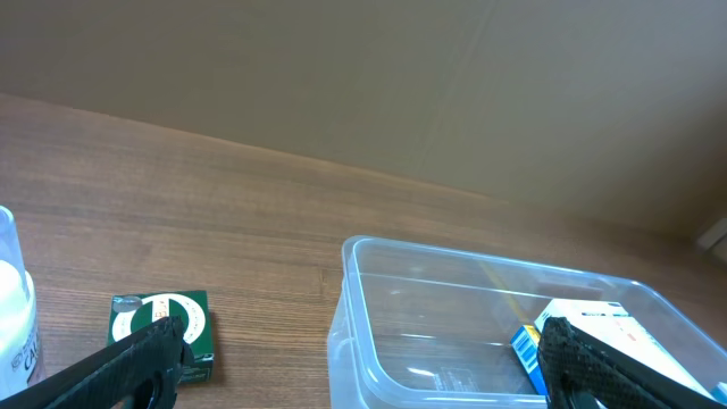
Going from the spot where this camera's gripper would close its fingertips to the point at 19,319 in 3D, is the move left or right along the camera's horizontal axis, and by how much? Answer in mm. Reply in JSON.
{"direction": "left", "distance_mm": 143}

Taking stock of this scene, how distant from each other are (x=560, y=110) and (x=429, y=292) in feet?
1.527

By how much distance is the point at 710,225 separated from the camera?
82.3 cm

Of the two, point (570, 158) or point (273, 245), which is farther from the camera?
point (570, 158)

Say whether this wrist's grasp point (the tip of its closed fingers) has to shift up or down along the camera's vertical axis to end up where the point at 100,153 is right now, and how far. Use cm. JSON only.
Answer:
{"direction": "up", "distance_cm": 9.6}

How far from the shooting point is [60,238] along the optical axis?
31.7 cm

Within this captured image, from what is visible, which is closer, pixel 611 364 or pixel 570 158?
pixel 611 364

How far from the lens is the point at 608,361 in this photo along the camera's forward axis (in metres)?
0.070

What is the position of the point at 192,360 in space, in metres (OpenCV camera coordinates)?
(-0.112, 0.101, 0.237)

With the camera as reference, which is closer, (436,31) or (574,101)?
(436,31)

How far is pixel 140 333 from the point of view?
0.261 feet

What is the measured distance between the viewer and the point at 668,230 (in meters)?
0.815

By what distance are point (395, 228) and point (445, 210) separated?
13.1 cm

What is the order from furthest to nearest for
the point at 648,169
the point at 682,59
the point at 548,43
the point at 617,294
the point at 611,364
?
1. the point at 648,169
2. the point at 682,59
3. the point at 548,43
4. the point at 617,294
5. the point at 611,364

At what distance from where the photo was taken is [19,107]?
475mm

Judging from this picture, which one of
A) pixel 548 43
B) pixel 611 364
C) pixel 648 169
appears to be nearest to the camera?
pixel 611 364

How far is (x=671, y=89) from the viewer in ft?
2.033

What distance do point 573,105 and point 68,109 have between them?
0.770 meters

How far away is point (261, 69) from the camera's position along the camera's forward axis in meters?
0.520

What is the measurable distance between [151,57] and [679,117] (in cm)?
86.8

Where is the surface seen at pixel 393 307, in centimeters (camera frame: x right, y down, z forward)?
(2.5, 9.0, 32.5)

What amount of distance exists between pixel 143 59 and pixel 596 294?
23.91 inches

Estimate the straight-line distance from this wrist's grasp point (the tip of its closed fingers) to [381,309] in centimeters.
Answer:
23.7

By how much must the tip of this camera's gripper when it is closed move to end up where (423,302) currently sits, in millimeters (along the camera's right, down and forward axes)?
(53, 53, 231)

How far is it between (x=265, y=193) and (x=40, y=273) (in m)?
0.240

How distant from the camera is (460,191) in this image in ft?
2.231

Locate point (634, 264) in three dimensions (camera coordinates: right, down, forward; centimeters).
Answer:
(46.9, 10.3, 63.5)
